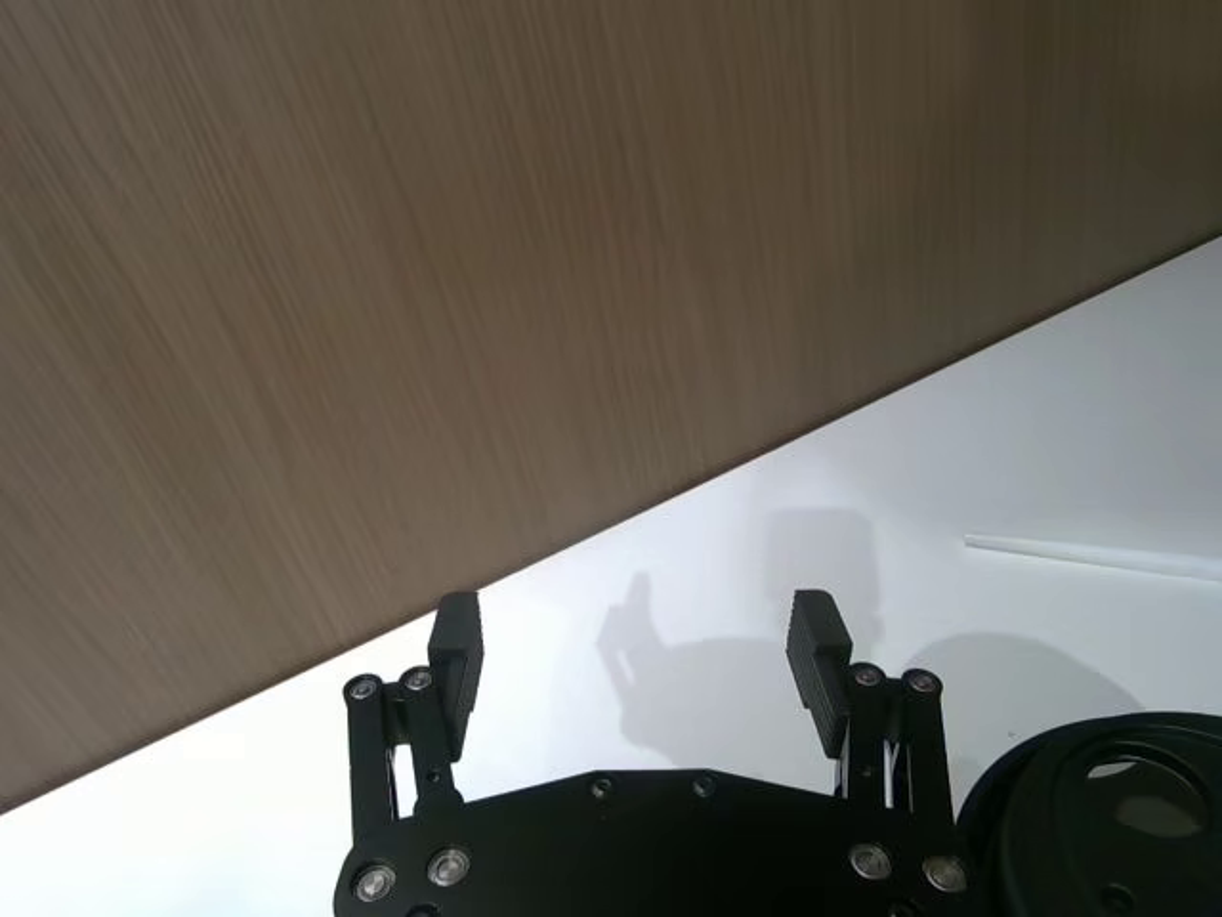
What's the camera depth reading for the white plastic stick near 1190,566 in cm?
31.3 cm
